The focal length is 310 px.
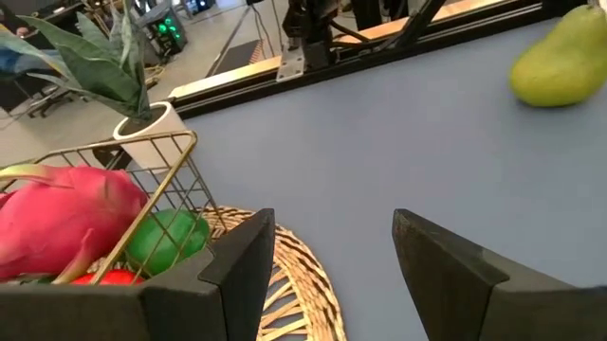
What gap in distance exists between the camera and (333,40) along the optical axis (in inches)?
22.18

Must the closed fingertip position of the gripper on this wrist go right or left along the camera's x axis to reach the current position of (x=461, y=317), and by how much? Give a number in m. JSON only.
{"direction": "right", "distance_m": 0.024}

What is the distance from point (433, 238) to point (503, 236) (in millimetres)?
206

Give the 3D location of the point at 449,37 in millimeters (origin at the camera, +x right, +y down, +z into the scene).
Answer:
(224, -214, 478)

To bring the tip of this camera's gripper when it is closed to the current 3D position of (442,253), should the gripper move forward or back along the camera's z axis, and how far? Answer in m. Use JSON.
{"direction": "back", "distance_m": 0.036}

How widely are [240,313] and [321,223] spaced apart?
0.790 ft

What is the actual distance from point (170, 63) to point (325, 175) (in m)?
3.902

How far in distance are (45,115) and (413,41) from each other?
4.761m

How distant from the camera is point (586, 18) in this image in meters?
0.268

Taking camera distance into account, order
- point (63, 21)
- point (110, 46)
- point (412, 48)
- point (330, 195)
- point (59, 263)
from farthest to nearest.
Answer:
point (63, 21)
point (412, 48)
point (110, 46)
point (330, 195)
point (59, 263)

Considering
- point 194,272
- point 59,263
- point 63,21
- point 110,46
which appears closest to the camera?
point 194,272

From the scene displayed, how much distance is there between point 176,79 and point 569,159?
3.430 meters

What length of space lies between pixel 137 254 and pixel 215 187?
15.4 cm

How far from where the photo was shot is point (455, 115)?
36.2 cm

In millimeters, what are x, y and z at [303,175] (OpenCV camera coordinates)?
(-4, 2, 369)

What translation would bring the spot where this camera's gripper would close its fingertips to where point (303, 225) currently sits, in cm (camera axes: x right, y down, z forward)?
(-1.2, 3.4, 20.3)

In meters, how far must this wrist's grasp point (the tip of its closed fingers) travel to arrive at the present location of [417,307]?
0.036

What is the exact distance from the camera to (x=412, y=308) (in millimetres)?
225

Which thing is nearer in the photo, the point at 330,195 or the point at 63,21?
the point at 330,195

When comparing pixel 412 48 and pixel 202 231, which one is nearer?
pixel 202 231

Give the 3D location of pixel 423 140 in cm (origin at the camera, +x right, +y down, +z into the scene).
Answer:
(13.4, -3.8, 34.9)

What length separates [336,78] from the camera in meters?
0.521

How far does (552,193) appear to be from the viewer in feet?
0.834

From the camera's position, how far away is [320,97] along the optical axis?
0.492 meters

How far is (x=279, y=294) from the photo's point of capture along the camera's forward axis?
0.260m

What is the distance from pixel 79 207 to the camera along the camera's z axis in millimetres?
247

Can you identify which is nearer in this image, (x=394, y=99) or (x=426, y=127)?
(x=426, y=127)
